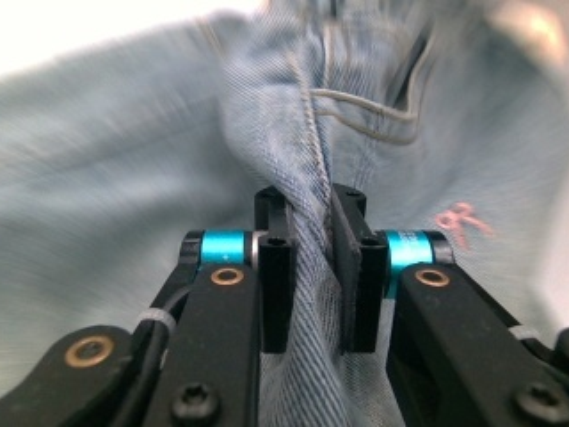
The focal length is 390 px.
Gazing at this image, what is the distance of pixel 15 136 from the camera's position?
0.186 m

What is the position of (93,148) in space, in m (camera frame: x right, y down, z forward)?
(-0.097, -0.033, 0.192)

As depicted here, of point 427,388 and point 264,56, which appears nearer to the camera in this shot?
point 427,388

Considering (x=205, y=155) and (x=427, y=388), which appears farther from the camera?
(x=205, y=155)

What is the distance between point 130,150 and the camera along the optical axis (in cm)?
19.6

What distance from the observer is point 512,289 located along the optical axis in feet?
0.598

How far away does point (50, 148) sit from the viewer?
18.8 cm

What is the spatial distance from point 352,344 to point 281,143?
0.064m

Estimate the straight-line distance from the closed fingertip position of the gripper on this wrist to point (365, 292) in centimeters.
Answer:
3.2

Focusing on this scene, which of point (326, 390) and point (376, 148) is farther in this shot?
point (376, 148)

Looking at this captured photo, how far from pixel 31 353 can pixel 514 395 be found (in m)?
0.181

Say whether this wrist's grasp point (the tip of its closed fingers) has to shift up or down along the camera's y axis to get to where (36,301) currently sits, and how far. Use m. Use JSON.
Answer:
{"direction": "down", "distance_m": 0.032}

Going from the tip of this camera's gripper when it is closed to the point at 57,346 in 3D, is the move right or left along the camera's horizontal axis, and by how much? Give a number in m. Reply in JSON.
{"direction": "left", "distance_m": 0.040}

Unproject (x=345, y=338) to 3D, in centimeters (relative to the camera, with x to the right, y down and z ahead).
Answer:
(1.5, 3.0, 9.3)

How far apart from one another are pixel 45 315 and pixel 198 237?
0.122 metres

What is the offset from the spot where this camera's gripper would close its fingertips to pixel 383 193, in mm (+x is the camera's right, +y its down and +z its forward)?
(45, -18, 87)

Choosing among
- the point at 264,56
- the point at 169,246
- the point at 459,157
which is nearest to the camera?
the point at 264,56

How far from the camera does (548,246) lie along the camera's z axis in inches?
7.73

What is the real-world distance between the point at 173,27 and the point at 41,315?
0.159 m

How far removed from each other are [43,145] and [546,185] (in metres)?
0.265

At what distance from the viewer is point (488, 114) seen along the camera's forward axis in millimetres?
231

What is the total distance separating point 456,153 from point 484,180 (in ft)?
0.069

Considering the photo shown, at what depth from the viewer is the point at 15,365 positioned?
156mm

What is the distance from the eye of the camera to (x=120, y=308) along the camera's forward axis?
17.9cm

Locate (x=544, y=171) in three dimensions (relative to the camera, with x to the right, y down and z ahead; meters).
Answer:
(0.145, -0.023, 0.218)

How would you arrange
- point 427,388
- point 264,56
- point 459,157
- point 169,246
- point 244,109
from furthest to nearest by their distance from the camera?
point 459,157 → point 169,246 → point 264,56 → point 244,109 → point 427,388

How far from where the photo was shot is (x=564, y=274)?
0.188 m
